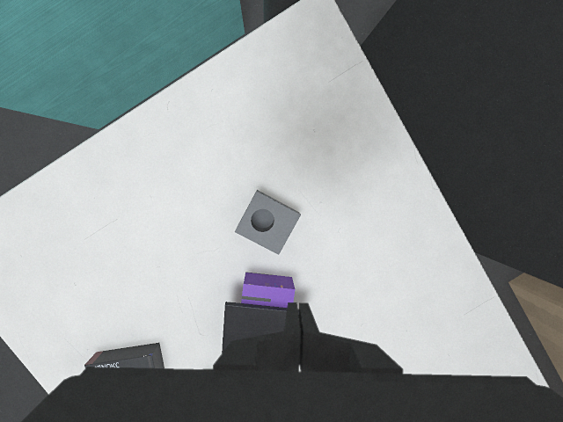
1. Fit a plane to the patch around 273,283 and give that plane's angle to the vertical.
2 degrees.
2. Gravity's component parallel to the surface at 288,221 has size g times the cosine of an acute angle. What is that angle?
90 degrees.
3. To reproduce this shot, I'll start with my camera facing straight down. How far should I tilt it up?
8 degrees.
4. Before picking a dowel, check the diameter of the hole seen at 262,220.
3.0cm.
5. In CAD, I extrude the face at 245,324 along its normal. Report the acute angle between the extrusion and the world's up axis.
25 degrees.
